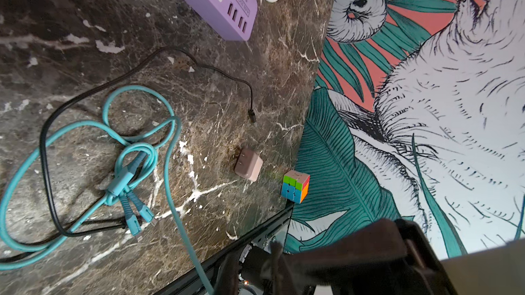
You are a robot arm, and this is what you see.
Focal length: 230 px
<question>Tell me the end-effector-frame translation to the purple power strip seen at (239,14). Tell me briefly.</question>
<answer>Move 1.8cm left, 8.7cm up and 21.7cm forward.</answer>
